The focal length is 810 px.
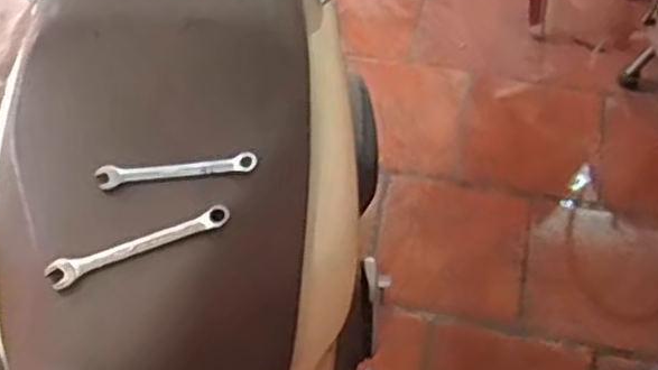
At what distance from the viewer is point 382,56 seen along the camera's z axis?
6.039ft

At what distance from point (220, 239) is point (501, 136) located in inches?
42.77

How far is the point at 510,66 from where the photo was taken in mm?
1837

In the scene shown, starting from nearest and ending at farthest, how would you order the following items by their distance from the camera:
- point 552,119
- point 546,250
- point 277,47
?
1. point 277,47
2. point 546,250
3. point 552,119

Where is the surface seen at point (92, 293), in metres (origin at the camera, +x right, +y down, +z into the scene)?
(-0.220, 0.101, 0.758)

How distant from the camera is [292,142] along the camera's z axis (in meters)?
0.835

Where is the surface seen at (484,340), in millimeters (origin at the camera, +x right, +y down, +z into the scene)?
(279, 278, 1456)

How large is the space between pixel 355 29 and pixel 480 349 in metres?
0.804

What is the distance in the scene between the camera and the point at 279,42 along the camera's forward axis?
33.71 inches

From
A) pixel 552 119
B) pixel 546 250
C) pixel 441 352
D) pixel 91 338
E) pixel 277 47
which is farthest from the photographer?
pixel 552 119

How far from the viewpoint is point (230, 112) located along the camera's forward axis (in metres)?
0.814

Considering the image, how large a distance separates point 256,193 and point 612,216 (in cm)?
103.2

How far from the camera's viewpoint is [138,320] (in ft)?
2.552

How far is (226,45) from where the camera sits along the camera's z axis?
32.31 inches

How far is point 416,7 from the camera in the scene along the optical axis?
6.270ft

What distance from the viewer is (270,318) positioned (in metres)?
0.857

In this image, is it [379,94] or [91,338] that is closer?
[91,338]

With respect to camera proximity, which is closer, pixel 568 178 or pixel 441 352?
pixel 441 352

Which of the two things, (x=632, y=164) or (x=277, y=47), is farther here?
(x=632, y=164)

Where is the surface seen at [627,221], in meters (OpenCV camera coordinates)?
(0.598, 0.073, 1.624)

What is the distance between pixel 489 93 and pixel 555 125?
6.49 inches

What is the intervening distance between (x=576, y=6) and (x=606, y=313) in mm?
779

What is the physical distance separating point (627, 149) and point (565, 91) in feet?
0.628
